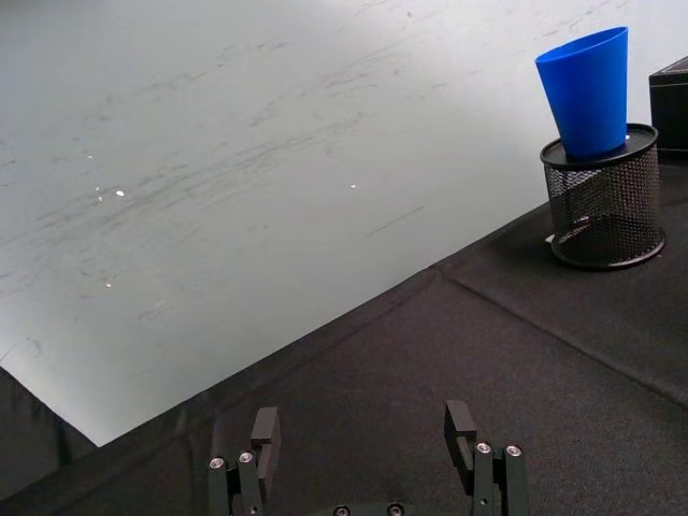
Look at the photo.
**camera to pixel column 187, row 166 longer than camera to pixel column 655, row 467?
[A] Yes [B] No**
A

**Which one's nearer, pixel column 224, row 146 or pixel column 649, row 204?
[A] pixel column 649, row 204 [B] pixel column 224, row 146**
A

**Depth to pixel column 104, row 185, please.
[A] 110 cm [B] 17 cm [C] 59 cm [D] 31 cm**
C

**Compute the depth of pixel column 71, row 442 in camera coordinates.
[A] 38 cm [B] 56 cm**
B

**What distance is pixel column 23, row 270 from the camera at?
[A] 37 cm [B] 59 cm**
B

